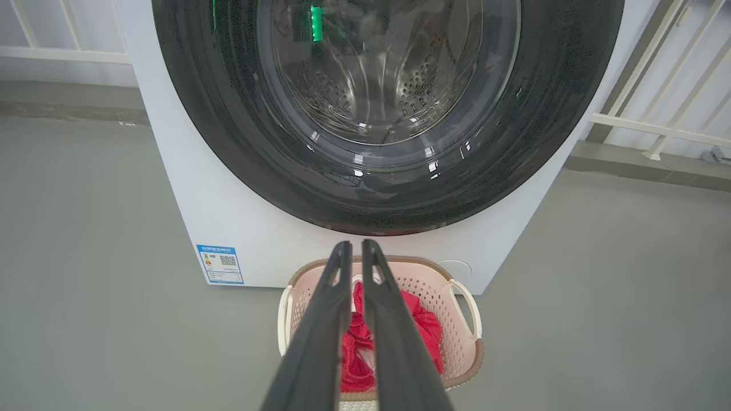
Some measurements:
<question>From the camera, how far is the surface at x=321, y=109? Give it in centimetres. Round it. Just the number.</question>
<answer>35</answer>
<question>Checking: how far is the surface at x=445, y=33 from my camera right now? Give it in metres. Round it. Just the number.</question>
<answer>0.30</answer>
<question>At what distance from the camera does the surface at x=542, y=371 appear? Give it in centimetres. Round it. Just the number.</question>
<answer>48</answer>
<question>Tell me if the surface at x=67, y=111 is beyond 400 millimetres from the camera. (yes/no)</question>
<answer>yes</answer>
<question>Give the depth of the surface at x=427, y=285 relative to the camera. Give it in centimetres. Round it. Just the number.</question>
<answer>50</answer>
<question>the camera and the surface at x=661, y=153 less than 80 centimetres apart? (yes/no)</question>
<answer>no</answer>
